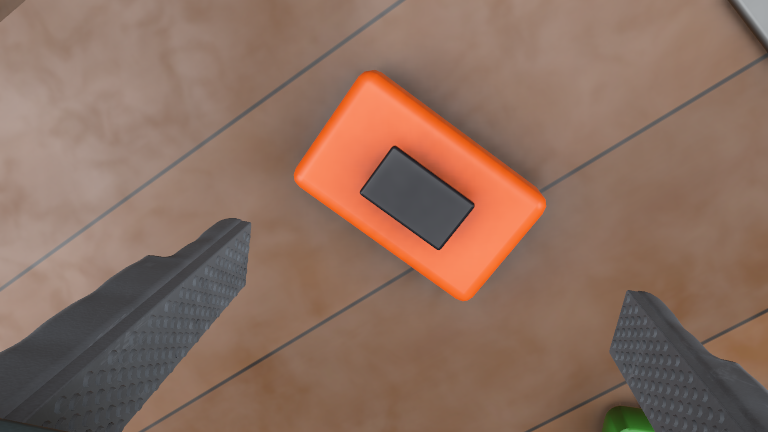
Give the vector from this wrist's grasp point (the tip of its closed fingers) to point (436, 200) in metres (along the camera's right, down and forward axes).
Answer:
(0.012, -0.033, 0.113)

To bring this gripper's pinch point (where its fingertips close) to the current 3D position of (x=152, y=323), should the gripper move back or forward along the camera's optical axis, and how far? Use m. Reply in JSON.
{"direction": "back", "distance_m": 0.073}

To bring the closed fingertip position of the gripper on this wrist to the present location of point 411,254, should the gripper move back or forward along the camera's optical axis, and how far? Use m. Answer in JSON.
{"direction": "forward", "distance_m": 0.140}

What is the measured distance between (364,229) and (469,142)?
3.06 inches

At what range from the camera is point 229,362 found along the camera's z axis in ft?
1.357

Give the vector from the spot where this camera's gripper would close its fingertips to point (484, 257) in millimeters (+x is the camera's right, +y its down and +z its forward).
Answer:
(42, -1, 136)

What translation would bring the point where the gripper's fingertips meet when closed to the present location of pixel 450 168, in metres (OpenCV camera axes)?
(0.021, -0.051, 0.125)

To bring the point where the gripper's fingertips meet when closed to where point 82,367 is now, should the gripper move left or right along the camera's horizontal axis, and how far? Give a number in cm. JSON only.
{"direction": "left", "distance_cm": 7.1}

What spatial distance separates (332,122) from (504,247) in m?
0.120

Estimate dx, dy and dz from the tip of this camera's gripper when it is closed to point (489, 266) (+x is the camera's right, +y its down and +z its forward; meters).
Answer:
(0.045, 0.005, 0.138)

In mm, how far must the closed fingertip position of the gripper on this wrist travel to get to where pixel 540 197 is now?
151

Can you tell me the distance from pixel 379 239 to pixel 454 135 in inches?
2.89

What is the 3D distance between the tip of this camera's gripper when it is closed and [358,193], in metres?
0.142

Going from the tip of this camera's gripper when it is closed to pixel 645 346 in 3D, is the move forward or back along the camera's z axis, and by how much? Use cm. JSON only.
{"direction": "back", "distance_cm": 2.9}

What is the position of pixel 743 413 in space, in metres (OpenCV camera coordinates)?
(0.079, 0.043, 0.130)

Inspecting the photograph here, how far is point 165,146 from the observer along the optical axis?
0.378 m

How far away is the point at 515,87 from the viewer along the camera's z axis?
350 millimetres

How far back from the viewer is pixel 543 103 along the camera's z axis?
13.81 inches

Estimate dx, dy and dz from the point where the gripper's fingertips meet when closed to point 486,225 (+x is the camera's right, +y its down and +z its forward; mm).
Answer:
(42, -19, 131)

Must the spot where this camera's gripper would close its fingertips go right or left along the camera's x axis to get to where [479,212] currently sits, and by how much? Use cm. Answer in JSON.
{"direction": "right", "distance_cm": 3.8}
